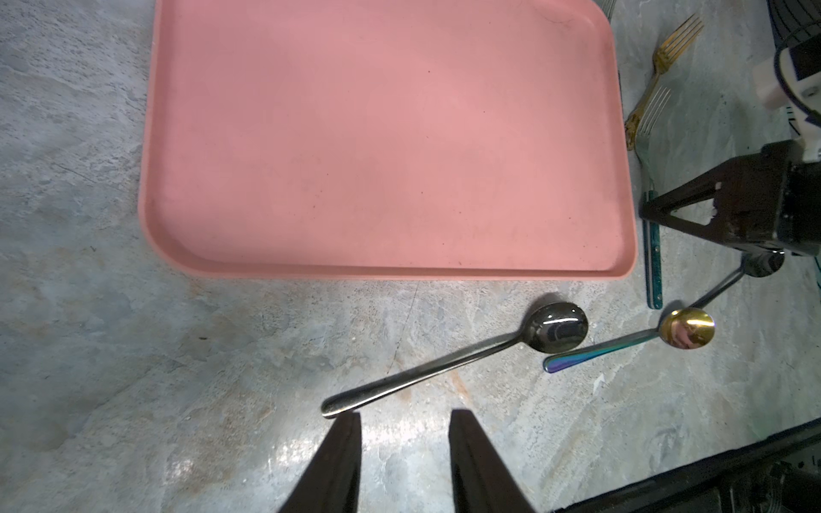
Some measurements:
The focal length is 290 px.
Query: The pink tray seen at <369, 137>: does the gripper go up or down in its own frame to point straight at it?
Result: up
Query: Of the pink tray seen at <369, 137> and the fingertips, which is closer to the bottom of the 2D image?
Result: the fingertips
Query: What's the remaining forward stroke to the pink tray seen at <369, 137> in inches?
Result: 5.9 inches
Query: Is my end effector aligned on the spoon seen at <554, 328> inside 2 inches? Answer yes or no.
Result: no
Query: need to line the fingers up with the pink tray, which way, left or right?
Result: left
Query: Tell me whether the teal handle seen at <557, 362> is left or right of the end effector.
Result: right
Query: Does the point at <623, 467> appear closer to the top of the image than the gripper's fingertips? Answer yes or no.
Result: no
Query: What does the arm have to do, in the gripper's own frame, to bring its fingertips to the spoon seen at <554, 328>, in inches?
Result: right 4.5 inches, down 2.2 inches, forward 4.4 inches
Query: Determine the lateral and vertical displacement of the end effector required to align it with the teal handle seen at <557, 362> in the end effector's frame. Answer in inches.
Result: right 4.9 inches, down 3.5 inches
